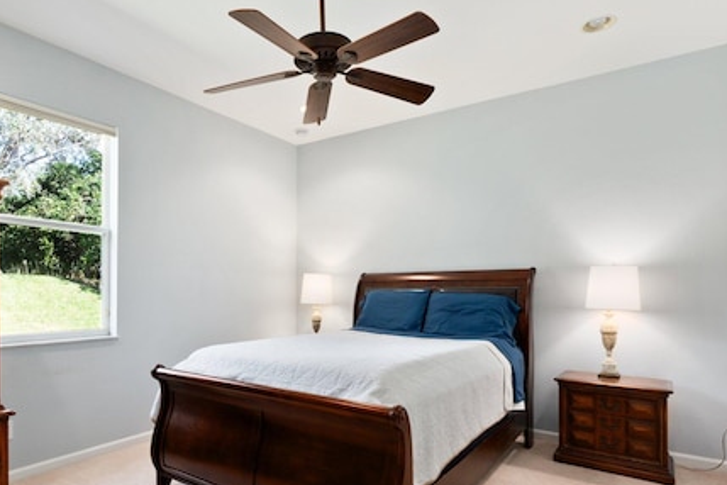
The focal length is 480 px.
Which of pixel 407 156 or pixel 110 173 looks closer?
pixel 110 173

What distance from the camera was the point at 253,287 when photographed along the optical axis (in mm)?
4642

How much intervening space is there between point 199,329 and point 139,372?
0.66 metres

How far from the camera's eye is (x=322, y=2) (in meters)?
2.53

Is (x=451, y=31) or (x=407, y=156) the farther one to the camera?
(x=407, y=156)

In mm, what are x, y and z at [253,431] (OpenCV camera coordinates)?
(-535, 915, 2200)

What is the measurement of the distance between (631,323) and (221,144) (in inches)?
142

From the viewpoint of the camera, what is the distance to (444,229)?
14.3ft

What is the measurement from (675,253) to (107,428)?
4166 mm

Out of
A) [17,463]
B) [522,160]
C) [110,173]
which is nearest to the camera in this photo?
[17,463]

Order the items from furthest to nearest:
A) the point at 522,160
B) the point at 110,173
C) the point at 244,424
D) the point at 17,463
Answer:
the point at 522,160 > the point at 110,173 > the point at 17,463 > the point at 244,424

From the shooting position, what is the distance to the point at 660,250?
11.5ft

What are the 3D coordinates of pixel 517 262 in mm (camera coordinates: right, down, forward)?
(1234, 175, 3996)

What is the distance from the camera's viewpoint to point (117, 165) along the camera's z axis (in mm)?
3438

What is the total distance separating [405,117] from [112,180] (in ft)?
8.56

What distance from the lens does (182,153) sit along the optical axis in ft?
13.0

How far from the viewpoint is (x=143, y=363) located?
3502 millimetres

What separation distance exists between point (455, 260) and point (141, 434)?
9.67ft

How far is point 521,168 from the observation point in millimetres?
4070

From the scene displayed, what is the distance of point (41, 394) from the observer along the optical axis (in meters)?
2.83

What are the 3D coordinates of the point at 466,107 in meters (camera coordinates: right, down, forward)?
(0.87, -1.14, 4.36)

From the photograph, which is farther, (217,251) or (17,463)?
(217,251)

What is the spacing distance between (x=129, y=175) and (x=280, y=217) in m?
1.78
